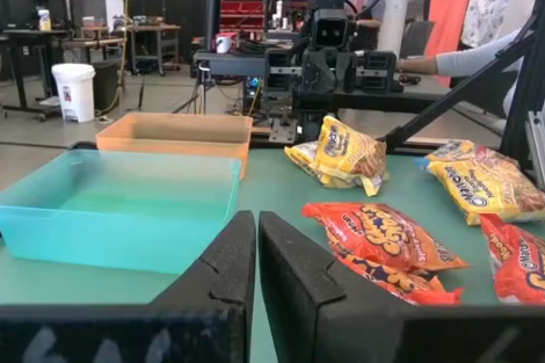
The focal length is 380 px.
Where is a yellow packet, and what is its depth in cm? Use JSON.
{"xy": [351, 155], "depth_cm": 57.0}
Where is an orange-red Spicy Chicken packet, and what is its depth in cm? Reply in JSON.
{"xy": [375, 232], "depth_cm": 37.5}
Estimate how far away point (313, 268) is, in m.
0.070
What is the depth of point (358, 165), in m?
0.562
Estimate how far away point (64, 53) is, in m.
4.899
